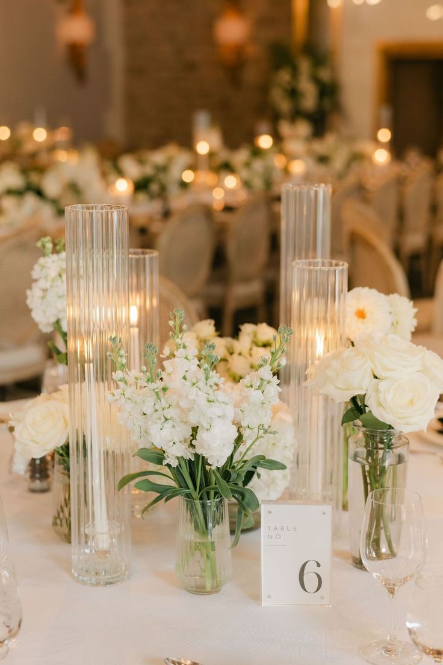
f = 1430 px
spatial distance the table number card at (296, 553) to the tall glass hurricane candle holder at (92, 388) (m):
0.39
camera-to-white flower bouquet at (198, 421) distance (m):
2.02
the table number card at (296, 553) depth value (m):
2.11
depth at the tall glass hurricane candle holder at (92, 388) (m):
2.14
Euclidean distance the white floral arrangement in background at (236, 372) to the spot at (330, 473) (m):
0.23
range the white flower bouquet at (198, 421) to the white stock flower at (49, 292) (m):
0.50
